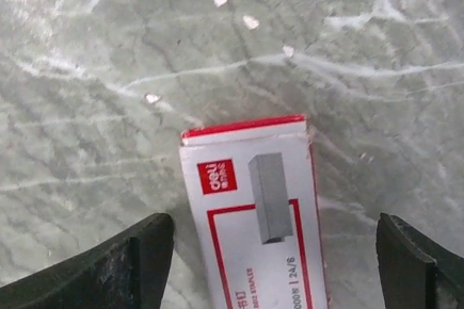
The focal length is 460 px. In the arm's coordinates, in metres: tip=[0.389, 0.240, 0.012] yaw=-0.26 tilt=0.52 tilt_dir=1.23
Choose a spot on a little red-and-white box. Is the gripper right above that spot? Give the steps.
Little red-and-white box: at (246, 159)
Where the gripper would land: (273, 223)
Offset right in the picture ~ -0.008 m
Offset up in the picture ~ 0.025 m
Picture right, in the arm's axes = (cos(yaw), sin(yaw)) = (cos(-0.26), sin(-0.26)) = (0.966, -0.257)
Picture up, in the arm's axes = (-sin(yaw), cos(yaw)) = (0.257, 0.966)
Move = offset right * picture right + offset up * picture up = -0.008 * (0.966, -0.257) + 0.025 * (0.257, 0.966) = (-0.001, 0.026) m
Target = tip + move = (0.389, 0.240) + (-0.001, 0.026) = (0.388, 0.266) m
Distance to move = sqrt((-0.001)**2 + 0.026**2) = 0.026 m
Lined up (within 0.02 m)? 0.026 >= 0.02, so no
